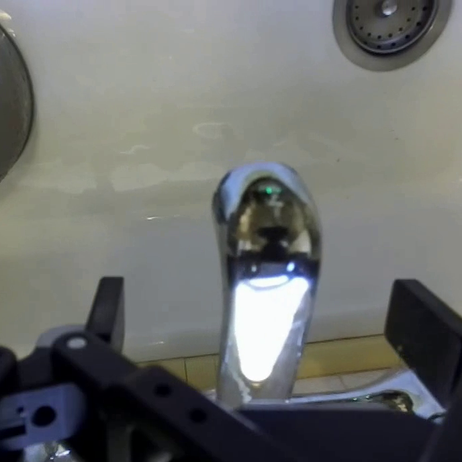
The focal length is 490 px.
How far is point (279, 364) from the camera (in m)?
0.158
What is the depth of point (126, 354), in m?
0.417
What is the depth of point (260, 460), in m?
0.072
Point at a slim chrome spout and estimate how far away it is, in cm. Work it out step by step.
Pixel: (265, 282)
Endpoints: (223, 285), (317, 283)
Size in pixels = √((317 - 223)² + (285 - 283)²) = 94 px
Real size ≈ 2.7 cm
Distance = focal length × real size / size in pixels = 490 × 2.7 / 94 = 14.1 cm
